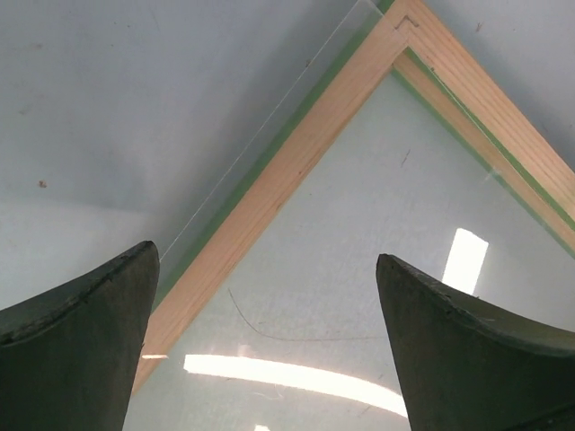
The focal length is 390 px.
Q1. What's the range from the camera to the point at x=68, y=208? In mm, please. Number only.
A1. 146

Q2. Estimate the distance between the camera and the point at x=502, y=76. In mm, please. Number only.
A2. 193

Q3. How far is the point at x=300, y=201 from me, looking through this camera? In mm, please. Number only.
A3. 181

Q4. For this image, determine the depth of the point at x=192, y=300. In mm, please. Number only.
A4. 165

